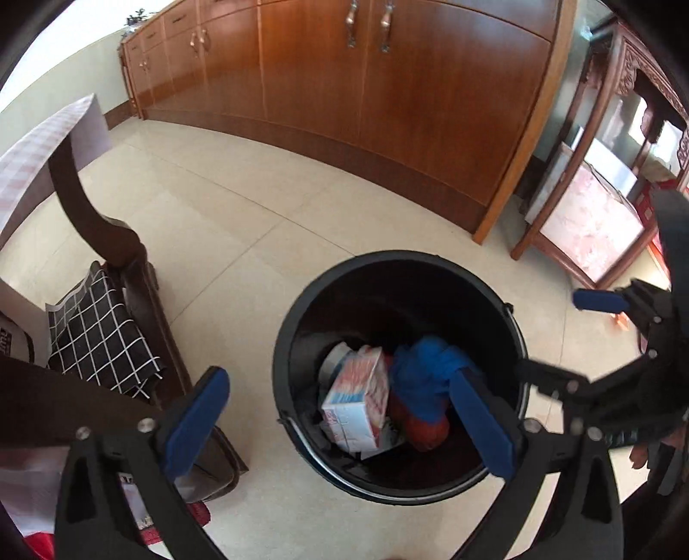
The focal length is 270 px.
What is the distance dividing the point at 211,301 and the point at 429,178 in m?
0.598

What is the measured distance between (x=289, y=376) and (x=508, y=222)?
2.726ft

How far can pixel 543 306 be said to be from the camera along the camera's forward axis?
0.535 meters

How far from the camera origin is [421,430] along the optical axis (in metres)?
0.282

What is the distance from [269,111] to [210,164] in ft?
0.937

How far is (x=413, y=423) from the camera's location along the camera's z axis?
11.41 inches

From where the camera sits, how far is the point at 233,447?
0.350 m

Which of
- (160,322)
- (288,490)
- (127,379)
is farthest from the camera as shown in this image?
(160,322)

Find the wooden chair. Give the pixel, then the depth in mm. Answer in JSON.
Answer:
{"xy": [142, 328], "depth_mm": 360}

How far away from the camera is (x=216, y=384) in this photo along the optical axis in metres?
0.093

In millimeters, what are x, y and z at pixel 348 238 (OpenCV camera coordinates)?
(27, -131, 610)

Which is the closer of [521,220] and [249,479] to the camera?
[249,479]

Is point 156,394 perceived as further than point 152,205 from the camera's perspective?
No

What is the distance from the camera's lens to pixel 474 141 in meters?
0.451

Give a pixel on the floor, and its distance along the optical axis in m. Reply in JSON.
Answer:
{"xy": [215, 241], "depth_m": 0.590}

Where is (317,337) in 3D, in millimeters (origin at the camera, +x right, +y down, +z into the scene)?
(-24, 54, 323)

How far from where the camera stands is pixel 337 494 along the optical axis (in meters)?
0.330

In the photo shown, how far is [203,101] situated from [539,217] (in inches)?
52.47

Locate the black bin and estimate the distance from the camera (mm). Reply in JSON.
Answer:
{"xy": [402, 301], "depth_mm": 331}

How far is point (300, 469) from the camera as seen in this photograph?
1.149 feet
